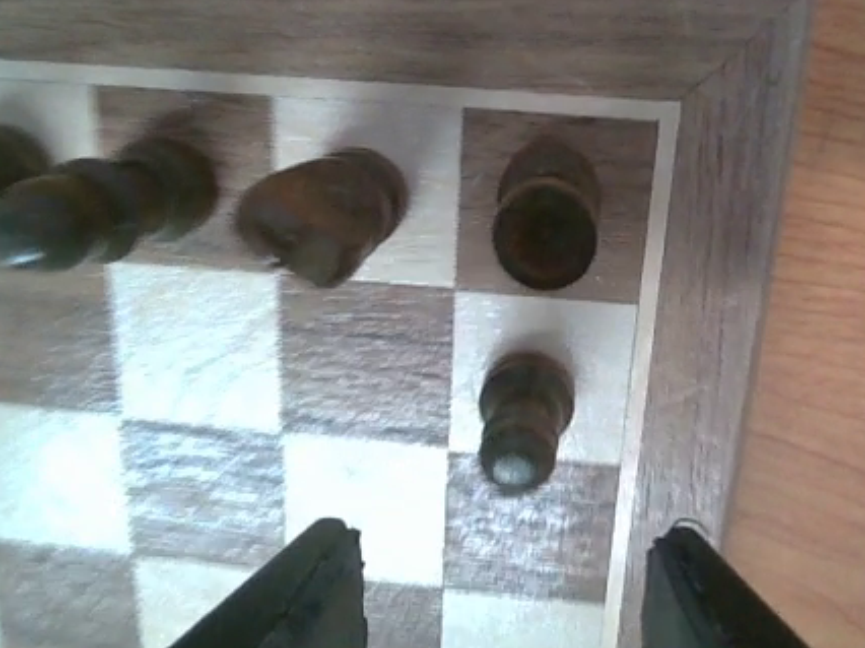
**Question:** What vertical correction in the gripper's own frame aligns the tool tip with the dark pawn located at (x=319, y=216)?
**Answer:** Up 3.7 cm.

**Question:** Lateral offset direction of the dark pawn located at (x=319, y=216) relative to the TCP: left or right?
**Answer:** Left.

